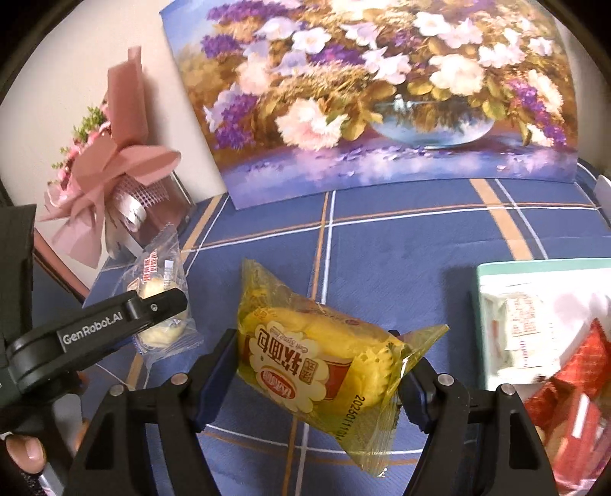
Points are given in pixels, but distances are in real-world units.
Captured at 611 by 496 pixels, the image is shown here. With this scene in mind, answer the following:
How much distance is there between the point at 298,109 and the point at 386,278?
22.4 centimetres

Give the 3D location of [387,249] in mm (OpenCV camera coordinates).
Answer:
(77, -19, 220)

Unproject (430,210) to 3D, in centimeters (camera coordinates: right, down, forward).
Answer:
(13.7, -6.6, 23.4)

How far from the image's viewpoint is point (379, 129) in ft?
0.784

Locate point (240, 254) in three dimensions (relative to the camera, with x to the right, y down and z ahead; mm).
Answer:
(-87, -18, 286)

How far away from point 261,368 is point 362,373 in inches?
1.71

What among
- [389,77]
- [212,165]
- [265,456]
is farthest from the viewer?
[212,165]

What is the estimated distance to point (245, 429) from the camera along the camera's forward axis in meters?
0.151

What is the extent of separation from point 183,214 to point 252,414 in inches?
14.79

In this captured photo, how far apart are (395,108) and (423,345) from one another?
0.865 ft

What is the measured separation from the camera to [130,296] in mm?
89

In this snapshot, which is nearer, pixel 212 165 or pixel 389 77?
pixel 389 77

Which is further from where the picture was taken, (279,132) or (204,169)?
(204,169)

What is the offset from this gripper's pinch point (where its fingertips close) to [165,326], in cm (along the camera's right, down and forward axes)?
(-10.7, 0.6, 1.7)

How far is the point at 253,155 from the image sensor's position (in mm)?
292

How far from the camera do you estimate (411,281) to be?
0.190m

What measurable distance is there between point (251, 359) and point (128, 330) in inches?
2.43

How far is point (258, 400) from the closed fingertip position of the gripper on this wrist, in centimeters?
8.9

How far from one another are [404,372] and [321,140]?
10.82 inches

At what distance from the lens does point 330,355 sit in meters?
0.078

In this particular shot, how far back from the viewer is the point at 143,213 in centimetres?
25.6

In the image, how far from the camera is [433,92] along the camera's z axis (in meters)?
0.188

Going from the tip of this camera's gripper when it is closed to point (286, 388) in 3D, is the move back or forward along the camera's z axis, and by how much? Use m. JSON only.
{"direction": "back", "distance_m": 0.042}

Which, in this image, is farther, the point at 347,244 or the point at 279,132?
the point at 279,132

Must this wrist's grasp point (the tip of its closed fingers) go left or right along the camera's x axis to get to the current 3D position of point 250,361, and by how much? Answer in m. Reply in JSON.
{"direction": "left", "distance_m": 0.027}

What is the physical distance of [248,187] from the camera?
32.7cm

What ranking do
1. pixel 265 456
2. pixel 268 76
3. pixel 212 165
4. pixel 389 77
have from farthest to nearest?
pixel 212 165
pixel 268 76
pixel 389 77
pixel 265 456
